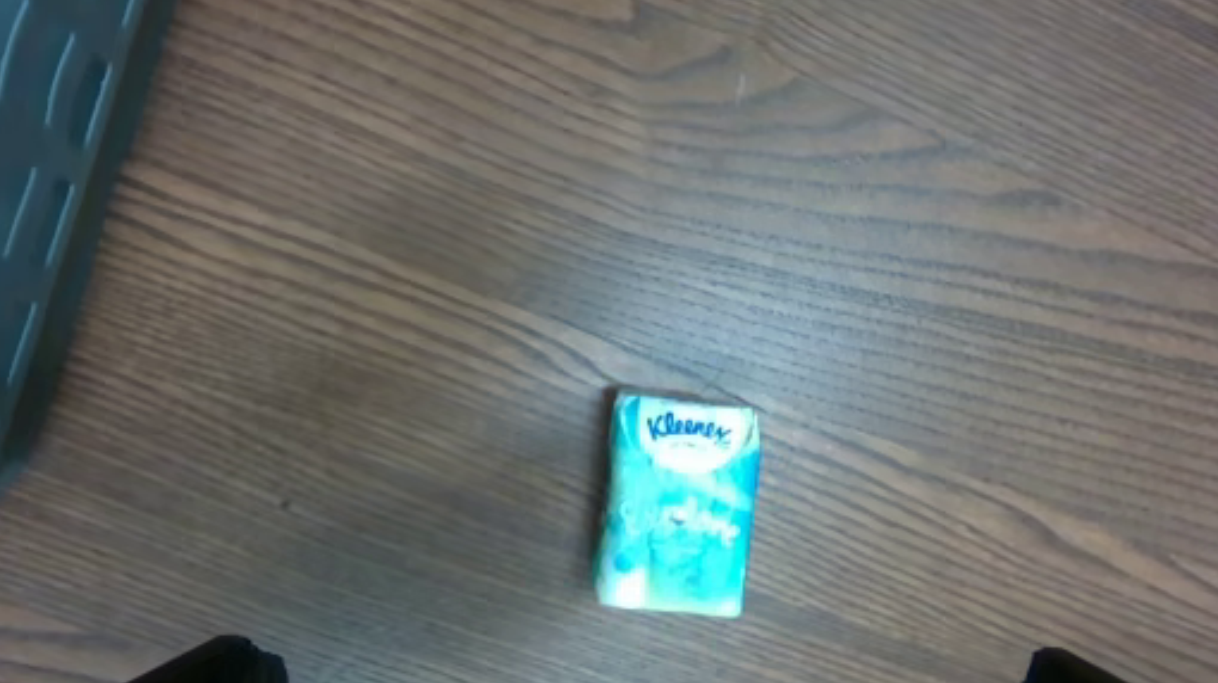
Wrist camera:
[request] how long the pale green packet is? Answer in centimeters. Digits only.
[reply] 7.4
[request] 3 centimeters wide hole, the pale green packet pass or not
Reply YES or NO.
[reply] NO
